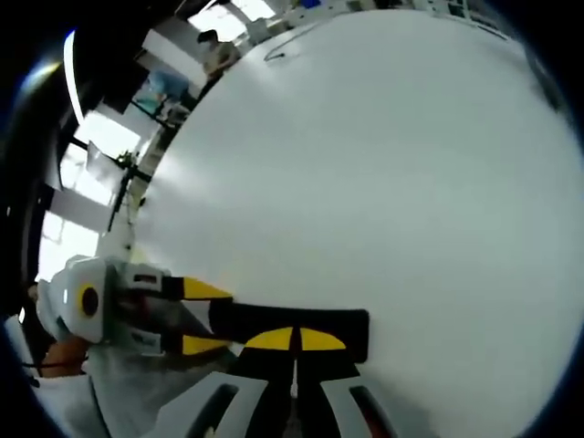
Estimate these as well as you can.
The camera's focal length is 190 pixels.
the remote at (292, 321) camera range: 13 cm.
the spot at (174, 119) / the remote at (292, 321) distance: 226 cm.
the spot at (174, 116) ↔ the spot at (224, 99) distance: 173 cm.
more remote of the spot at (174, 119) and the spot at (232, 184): The spot at (174, 119).
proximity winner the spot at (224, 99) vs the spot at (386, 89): The spot at (386, 89).
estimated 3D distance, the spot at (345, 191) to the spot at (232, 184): 16 cm.
